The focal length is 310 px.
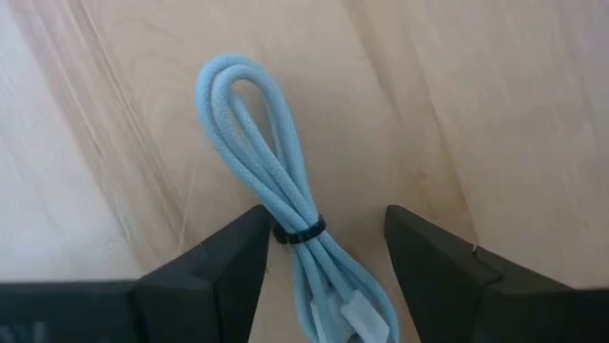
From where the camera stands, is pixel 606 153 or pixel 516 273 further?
pixel 606 153

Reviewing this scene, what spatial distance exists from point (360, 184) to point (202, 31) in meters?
0.062

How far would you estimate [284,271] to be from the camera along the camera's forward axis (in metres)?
0.097

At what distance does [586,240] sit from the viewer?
8.9 cm

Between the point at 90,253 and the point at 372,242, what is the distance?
3.48 inches

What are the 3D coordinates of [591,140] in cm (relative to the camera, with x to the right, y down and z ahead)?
(8.0, -0.8, 8.5)

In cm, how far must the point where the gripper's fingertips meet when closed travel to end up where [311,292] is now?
2.5

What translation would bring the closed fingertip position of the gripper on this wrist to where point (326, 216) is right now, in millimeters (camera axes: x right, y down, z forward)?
(-4, -5, -17)

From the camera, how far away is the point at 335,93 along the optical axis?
8.6 centimetres

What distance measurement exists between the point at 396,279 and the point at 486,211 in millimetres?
34

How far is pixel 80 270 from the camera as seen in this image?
0.321 ft

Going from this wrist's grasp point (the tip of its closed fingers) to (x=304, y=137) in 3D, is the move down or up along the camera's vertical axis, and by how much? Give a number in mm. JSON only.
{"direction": "up", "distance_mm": 28}

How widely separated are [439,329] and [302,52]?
7.9 centimetres

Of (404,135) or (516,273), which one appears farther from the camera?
(404,135)

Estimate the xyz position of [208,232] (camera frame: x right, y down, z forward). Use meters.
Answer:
(-0.029, 0.019, 0.094)

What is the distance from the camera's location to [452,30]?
8.3 cm

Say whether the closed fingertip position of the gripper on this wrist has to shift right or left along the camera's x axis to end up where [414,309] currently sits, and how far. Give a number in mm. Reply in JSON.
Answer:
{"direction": "right", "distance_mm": 20}

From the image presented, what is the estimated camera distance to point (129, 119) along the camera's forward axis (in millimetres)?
90

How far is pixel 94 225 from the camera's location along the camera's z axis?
95 mm

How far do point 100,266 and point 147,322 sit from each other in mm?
79

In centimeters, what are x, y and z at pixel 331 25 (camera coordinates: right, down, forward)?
(0.7, -3.9, 8.4)

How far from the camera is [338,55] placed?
0.085 metres

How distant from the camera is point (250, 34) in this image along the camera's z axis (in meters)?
0.085
